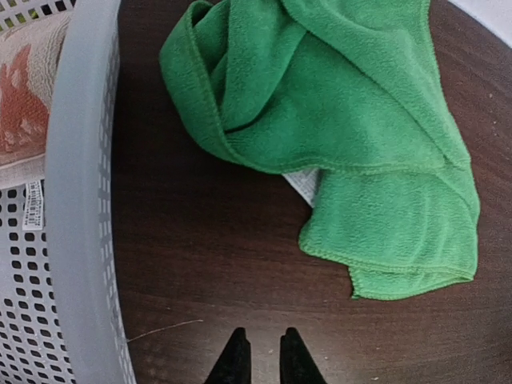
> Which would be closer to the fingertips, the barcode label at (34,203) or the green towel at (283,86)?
The green towel.
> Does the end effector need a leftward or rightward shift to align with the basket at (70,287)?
Left.
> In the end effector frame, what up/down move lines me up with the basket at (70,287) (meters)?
Up by 0.04 metres.
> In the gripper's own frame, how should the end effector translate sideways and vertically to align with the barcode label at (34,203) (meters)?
Left by 0.15 metres, then up by 0.03 metres.
